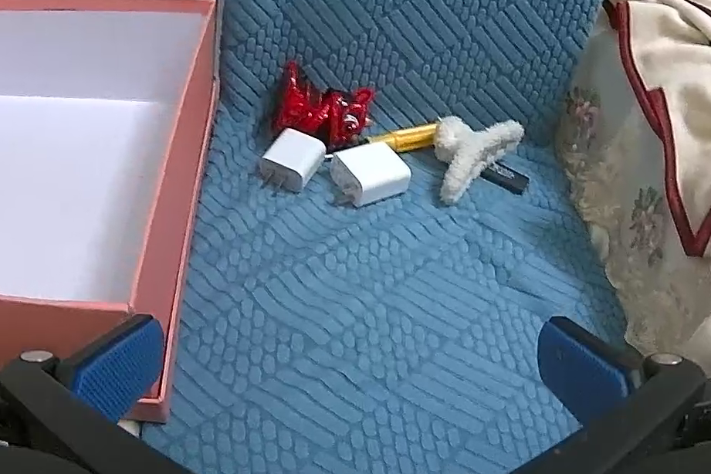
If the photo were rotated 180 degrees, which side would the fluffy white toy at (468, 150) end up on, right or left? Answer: left
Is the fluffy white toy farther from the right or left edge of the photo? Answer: left
